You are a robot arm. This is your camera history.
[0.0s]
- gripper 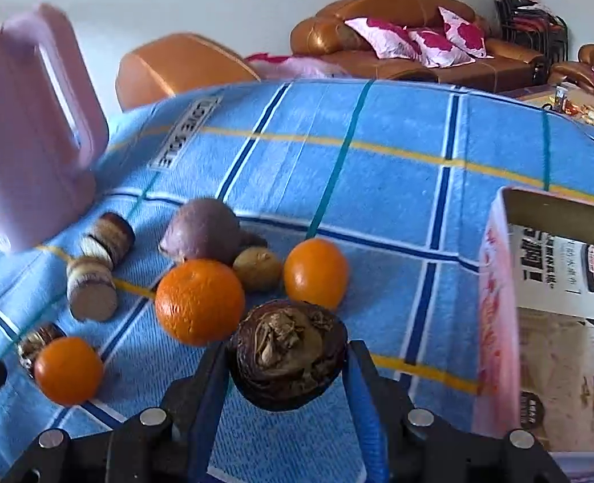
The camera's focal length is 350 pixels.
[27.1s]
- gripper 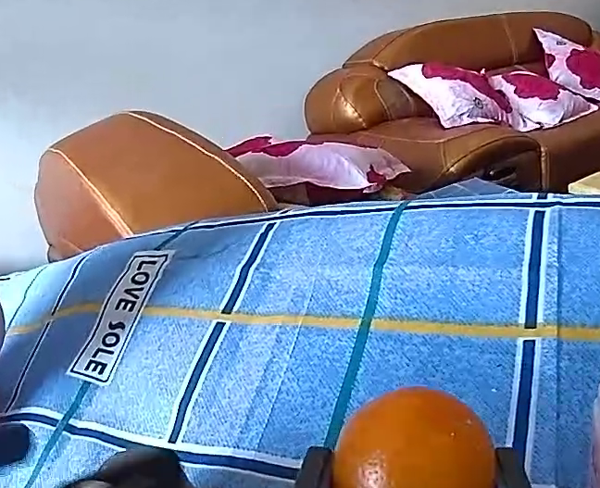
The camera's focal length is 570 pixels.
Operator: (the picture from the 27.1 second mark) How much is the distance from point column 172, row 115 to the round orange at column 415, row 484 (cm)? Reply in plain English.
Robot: The direct distance between point column 172, row 115 and the round orange at column 415, row 484 works out to 230.6 centimetres.
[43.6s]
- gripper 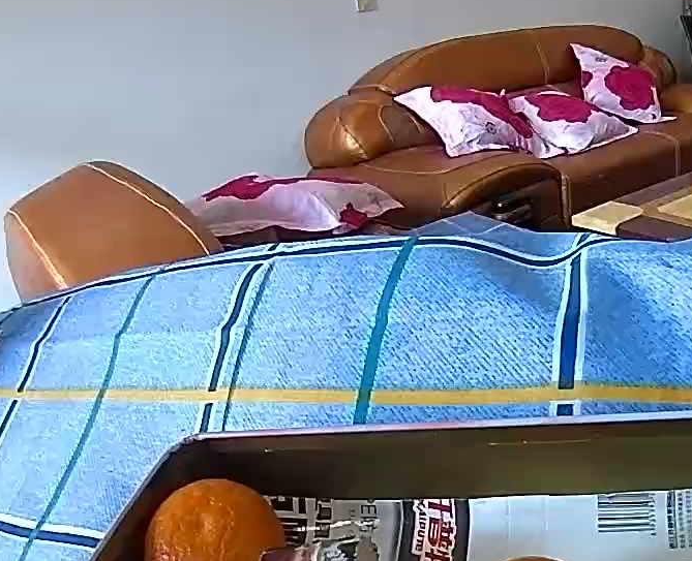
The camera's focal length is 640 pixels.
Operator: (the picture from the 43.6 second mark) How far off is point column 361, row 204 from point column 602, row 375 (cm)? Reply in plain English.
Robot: Point column 602, row 375 and point column 361, row 204 sit about 138.0 centimetres from each other.
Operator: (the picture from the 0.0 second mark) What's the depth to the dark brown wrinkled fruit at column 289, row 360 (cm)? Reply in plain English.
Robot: The estimated depth of the dark brown wrinkled fruit at column 289, row 360 from the camera is 10.3 centimetres.
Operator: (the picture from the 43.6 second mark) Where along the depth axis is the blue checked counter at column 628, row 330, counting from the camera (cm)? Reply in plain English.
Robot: The camera is separated from the blue checked counter at column 628, row 330 by 20.9 centimetres.
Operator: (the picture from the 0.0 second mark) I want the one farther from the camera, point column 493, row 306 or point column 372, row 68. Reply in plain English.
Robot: Of point column 493, row 306 and point column 372, row 68, the more distant from the viewpoint is point column 372, row 68.
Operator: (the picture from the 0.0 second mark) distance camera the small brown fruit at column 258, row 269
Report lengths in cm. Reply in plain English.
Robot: From the look of it, the small brown fruit at column 258, row 269 is 19.0 centimetres from the camera.
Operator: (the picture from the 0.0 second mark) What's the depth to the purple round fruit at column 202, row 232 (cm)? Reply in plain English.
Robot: The camera sees the purple round fruit at column 202, row 232 at a depth of 18.6 centimetres.
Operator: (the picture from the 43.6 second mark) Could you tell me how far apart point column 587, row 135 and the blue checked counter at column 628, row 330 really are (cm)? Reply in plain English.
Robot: The distance from point column 587, row 135 to the blue checked counter at column 628, row 330 is 224.1 centimetres.
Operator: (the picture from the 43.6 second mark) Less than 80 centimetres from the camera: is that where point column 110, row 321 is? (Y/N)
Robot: Y
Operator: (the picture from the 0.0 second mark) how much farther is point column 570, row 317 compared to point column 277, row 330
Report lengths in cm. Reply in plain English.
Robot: Point column 570, row 317 sits deeper in the scene than point column 277, row 330, by 4.4 centimetres.
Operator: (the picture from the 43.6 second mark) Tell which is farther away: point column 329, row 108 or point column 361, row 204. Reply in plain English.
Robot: Looking at point column 329, row 108 and point column 361, row 204, the one further back is point column 329, row 108.
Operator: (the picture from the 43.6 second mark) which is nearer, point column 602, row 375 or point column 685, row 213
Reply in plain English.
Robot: Comparing how far point column 602, row 375 and point column 685, row 213 are from the camera, the nearer is point column 602, row 375.
